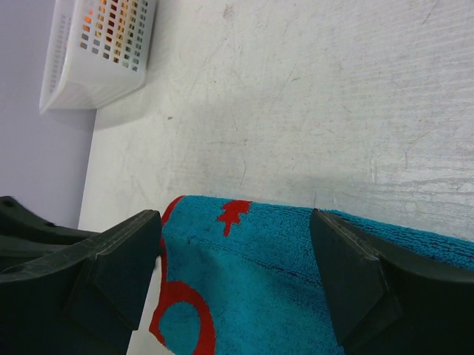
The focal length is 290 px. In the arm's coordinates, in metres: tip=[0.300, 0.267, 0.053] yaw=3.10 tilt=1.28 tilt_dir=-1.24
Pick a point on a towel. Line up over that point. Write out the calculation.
Towel: at (242, 292)
Going straight down, the gripper lands at: (276, 217)
Error right in the picture ≈ -0.026 m
Error up in the picture ≈ -0.044 m
Picture right, in the arm's axes = (cos(yaw), sin(yaw)) = (cos(3.10), sin(3.10)) = (-0.999, 0.042)
Picture up, in the arm's axes = (-sin(yaw), cos(yaw)) = (-0.042, -0.999)
Move = error right × picture right + error up × picture up = -0.026 × (-0.999, 0.042) + (-0.044) × (-0.042, -0.999) = (0.028, 0.043) m
Target = tip + move = (0.300, 0.267) + (0.028, 0.043) = (0.328, 0.310) m
Distance to move = √(0.028² + 0.043²) = 0.051 m
Lined up already (within 0.02 m)? 0.051 ≥ 0.02, so no
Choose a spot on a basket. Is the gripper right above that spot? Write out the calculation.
Basket: at (99, 37)
Going straight down, the gripper lands at: (276, 217)
Error right in the picture ≈ -0.224 m
Error up in the picture ≈ 0.232 m
Picture right, in the arm's axes = (cos(yaw), sin(yaw)) = (cos(3.10), sin(3.10)) = (-0.999, 0.042)
Picture up, in the arm's axes = (-sin(yaw), cos(yaw)) = (-0.042, -0.999)
Move = error right × picture right + error up × picture up = -0.224 × (-0.999, 0.042) + 0.232 × (-0.042, -0.999) = (0.214, -0.241) m
Target = tip + move = (0.300, 0.267) + (0.214, -0.241) = (0.514, 0.026) m
Distance to move = √(0.214² + (-0.241)²) = 0.322 m
Lined up (within 0.02 m)? 0.322 ≥ 0.02, so no
